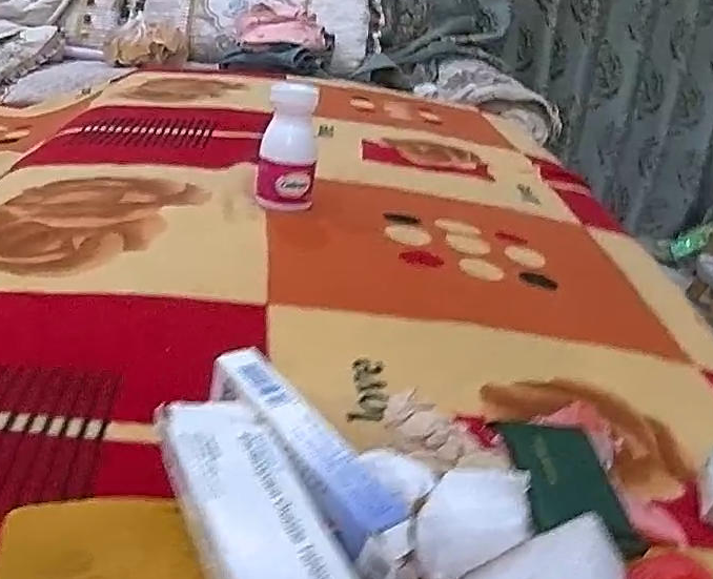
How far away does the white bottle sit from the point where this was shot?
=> 53.5 cm.
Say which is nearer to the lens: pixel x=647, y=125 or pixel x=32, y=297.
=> Pixel x=32, y=297.
